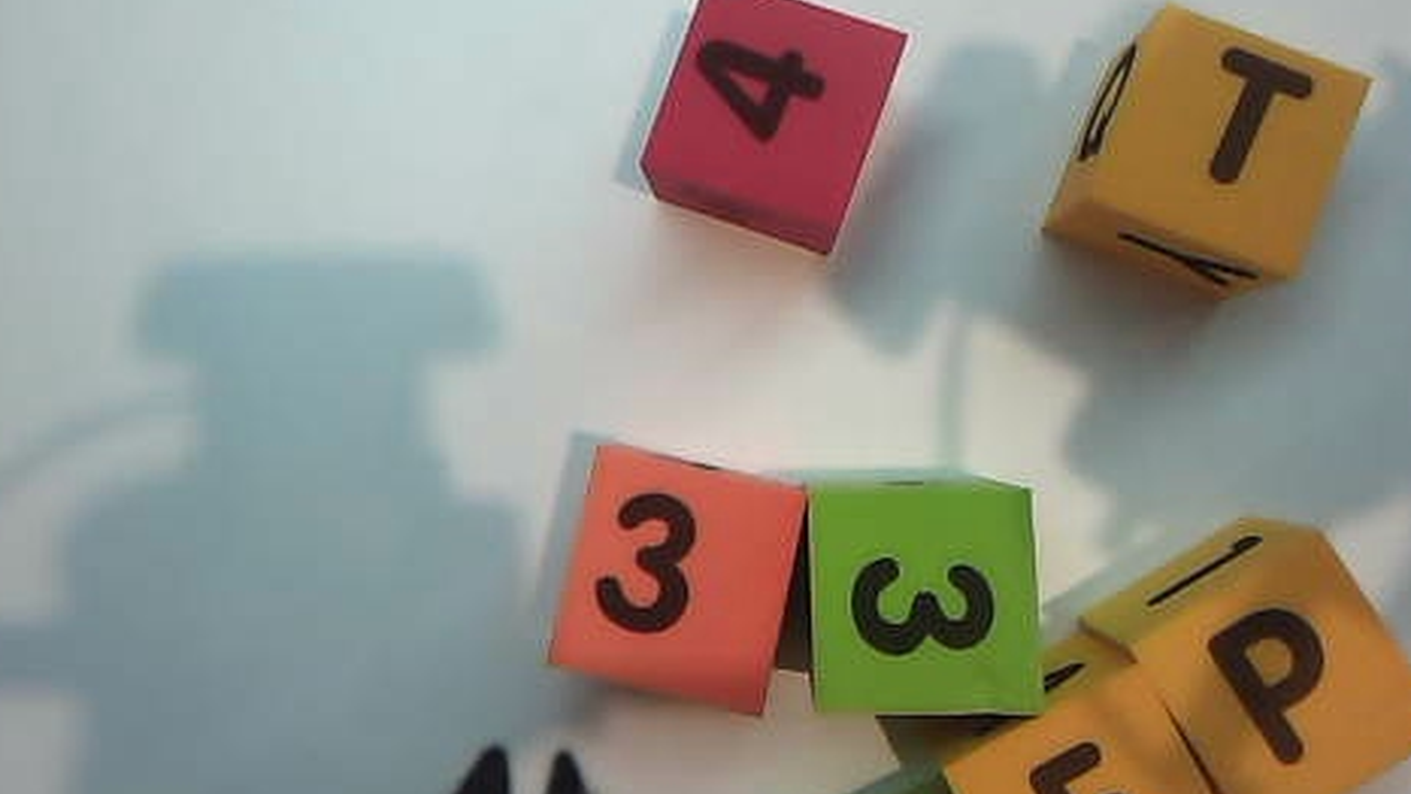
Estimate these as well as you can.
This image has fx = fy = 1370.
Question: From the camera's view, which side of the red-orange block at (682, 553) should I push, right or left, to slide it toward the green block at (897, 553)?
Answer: left

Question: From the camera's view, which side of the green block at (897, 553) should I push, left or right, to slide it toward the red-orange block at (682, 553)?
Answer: right

